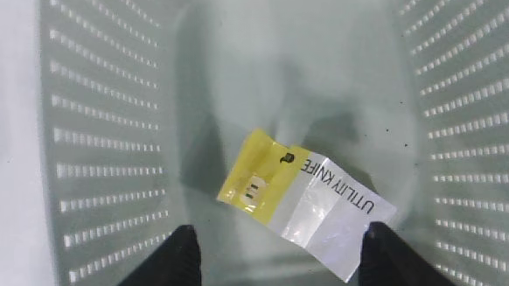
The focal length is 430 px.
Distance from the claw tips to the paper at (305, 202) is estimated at 6.8cm.
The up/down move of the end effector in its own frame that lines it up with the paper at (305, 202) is 2.7cm down.
